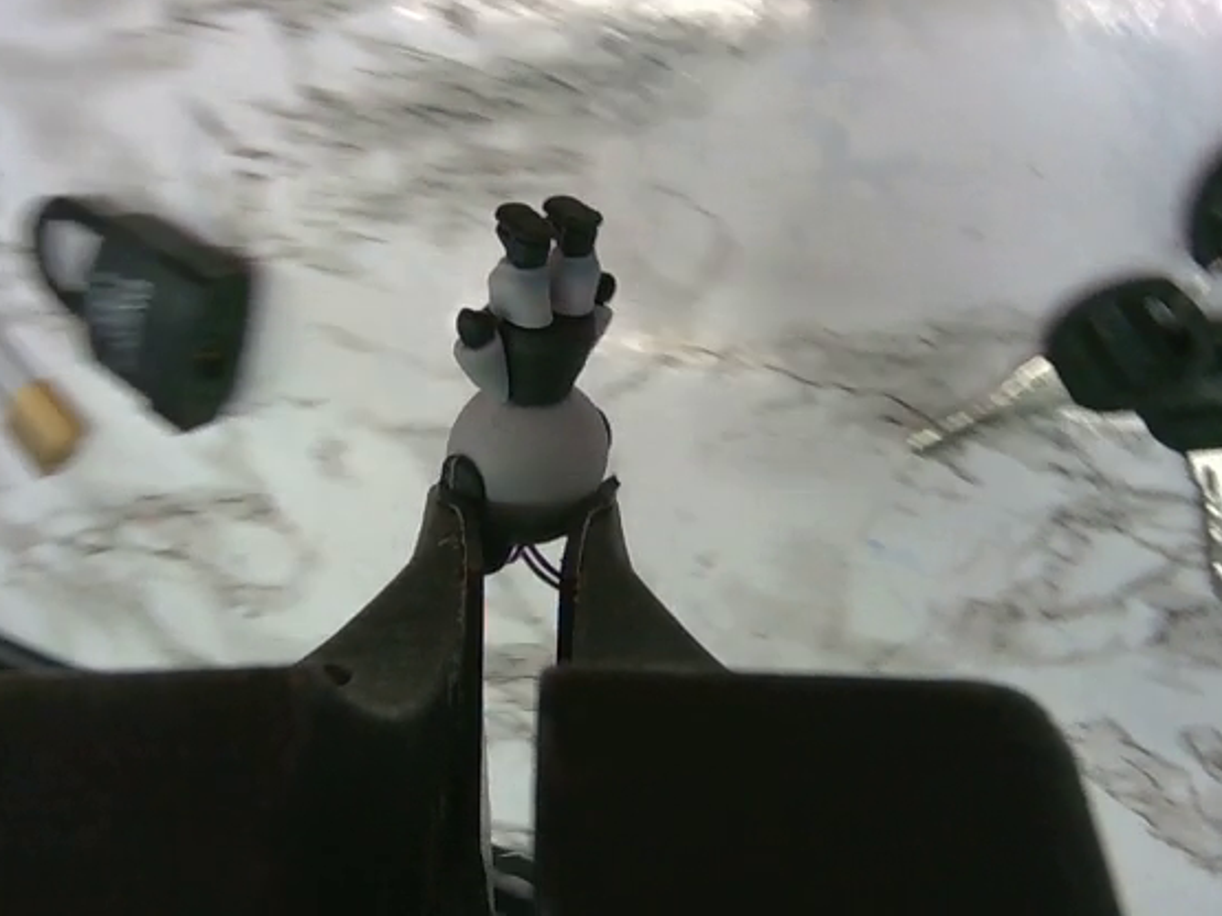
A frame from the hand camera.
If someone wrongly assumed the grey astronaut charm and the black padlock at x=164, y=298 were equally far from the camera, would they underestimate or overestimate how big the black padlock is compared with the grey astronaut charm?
underestimate
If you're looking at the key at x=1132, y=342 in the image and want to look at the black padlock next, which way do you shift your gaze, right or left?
left
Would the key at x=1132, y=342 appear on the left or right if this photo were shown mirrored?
left
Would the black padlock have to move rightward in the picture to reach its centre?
yes
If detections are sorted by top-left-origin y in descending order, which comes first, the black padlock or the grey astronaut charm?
the grey astronaut charm
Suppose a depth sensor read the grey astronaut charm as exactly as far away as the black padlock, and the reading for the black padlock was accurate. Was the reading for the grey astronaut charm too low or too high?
too high
